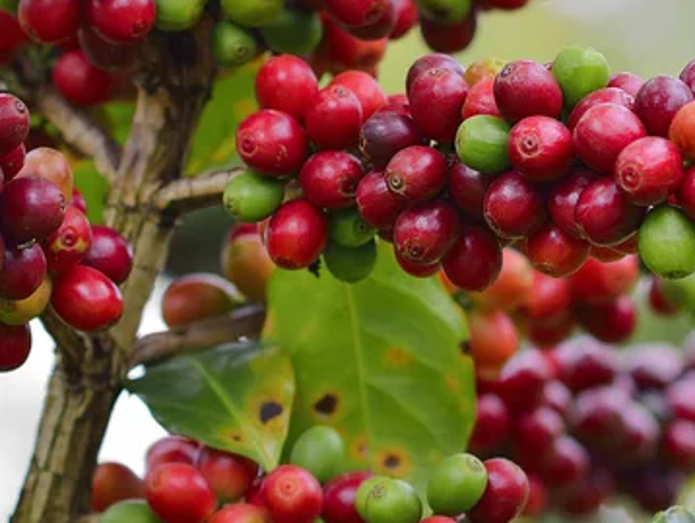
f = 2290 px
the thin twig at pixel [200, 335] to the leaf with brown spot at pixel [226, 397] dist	0.03 metres
